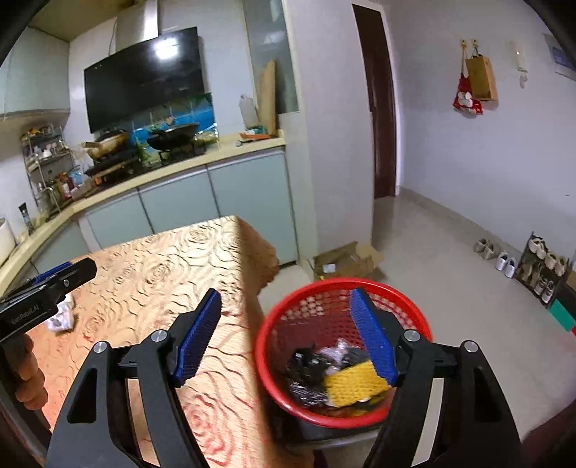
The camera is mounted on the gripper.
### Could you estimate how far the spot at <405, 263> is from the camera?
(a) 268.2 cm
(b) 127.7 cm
b

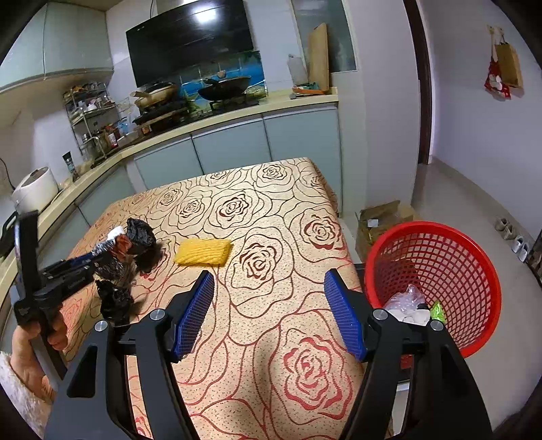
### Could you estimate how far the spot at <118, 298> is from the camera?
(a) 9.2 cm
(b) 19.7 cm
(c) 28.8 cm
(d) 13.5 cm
b

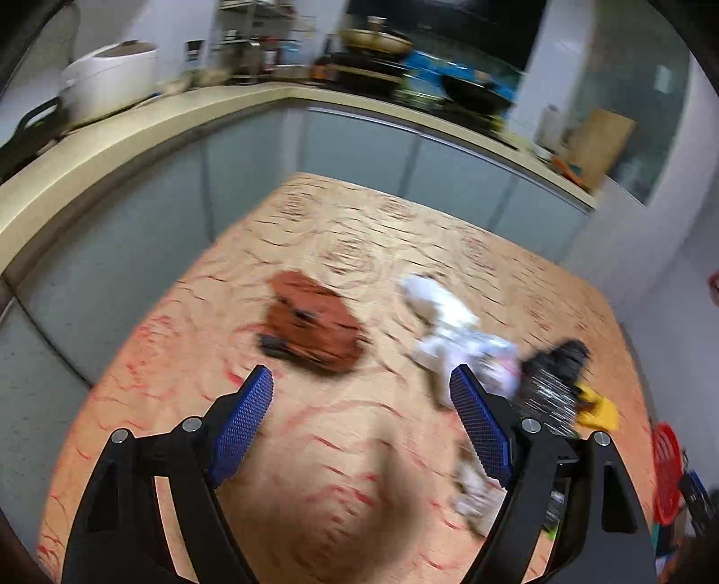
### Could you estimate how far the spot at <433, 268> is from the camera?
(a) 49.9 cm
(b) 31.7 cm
b

